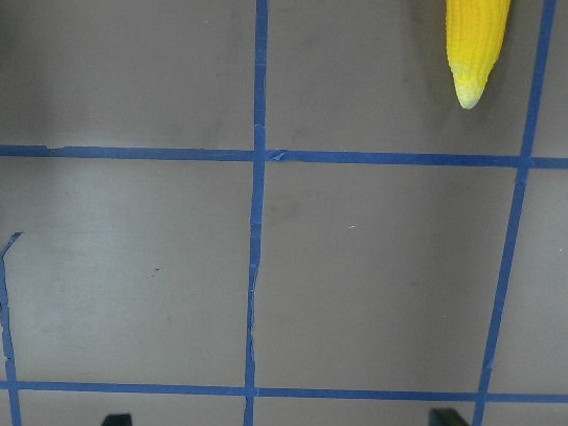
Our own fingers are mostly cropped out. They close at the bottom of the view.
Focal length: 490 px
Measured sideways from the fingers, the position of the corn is 16.2 centimetres right.
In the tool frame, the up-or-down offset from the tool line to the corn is 20.9 centimetres up.
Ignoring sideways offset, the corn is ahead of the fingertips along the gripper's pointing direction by 22.8 centimetres.
